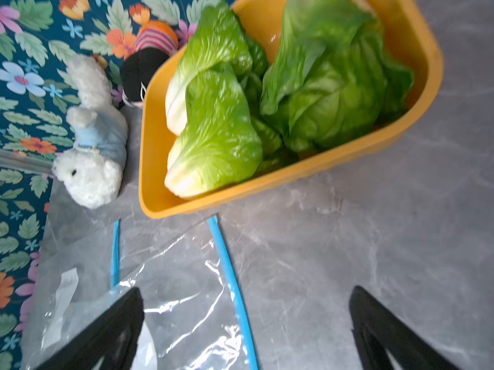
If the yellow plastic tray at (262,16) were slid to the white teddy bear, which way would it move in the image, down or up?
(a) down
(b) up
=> (a)
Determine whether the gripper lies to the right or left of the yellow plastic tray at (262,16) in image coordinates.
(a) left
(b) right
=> (a)
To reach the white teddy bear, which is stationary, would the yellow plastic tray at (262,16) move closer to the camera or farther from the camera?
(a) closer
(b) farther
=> (b)
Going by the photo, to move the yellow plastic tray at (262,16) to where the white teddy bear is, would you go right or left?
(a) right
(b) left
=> (b)
